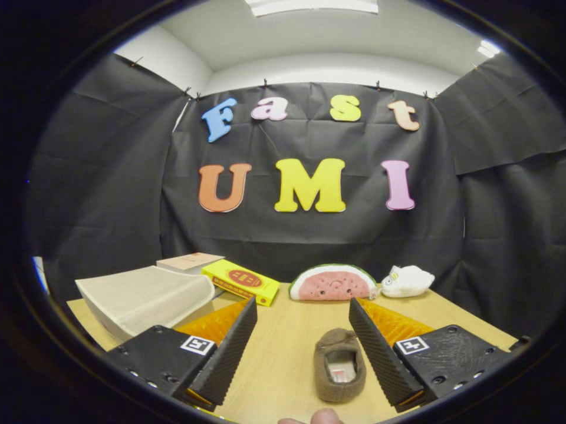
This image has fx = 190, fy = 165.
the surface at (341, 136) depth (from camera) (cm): 95
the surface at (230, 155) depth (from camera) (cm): 107
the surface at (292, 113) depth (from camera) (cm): 101
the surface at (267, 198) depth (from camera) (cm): 100
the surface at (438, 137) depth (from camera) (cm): 77
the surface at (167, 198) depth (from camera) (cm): 106
